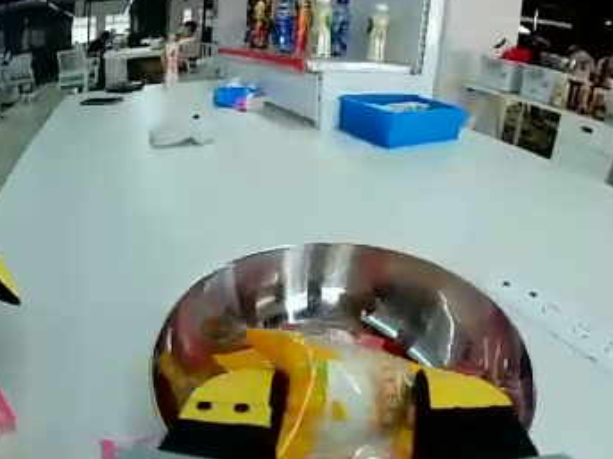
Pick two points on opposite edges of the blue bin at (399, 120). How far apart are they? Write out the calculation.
Real size ~ 32.9 cm
Opposite edges: (338, 121), (465, 121)
Size in pixels = 465 - 338 = 127 px
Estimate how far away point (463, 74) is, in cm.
275.5
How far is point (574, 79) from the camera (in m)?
1.989
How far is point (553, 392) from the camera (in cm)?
24.4
